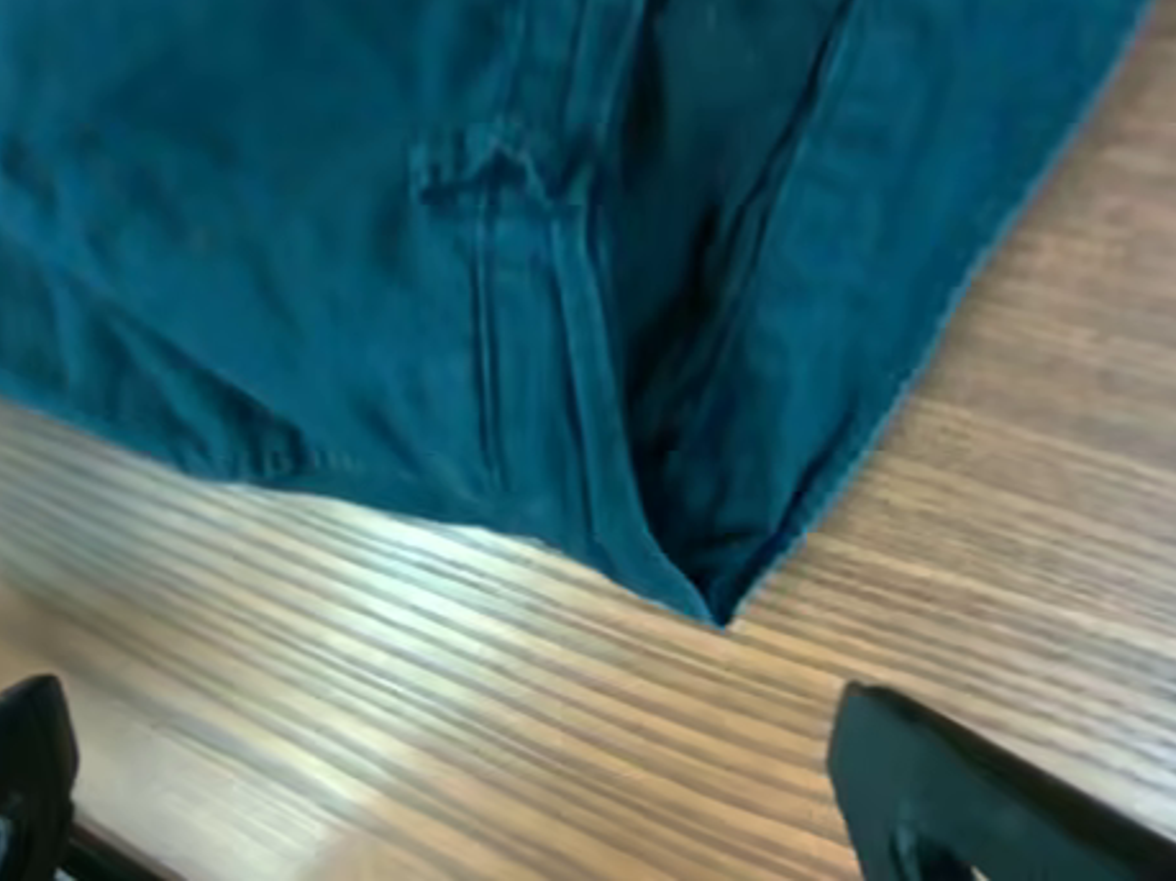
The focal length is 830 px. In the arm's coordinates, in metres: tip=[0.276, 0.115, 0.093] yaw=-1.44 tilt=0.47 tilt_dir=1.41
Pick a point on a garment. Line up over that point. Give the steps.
Garment: at (488, 242)
Spot straight below the gripper: (625, 520)
Error right in the picture ≈ -0.028 m
Error up in the picture ≈ 0.048 m
Picture right, in the arm's axes = (cos(yaw), sin(yaw)) = (cos(-1.44), sin(-1.44)) = (0.130, -0.991)
Picture up, in the arm's axes = (-sin(yaw), cos(yaw)) = (0.991, 0.130)
Move = error right × picture right + error up × picture up = -0.028 × (0.130, -0.991) + 0.048 × (0.991, 0.130) = (0.044, 0.034) m
Goal = tip + move = (0.276, 0.115) + (0.044, 0.034) = (0.320, 0.149) m
Distance to move = √(0.044² + 0.034²) = 0.056 m
Lined up before the move (within 0.02 m)? 0.056 ≥ 0.02, so no
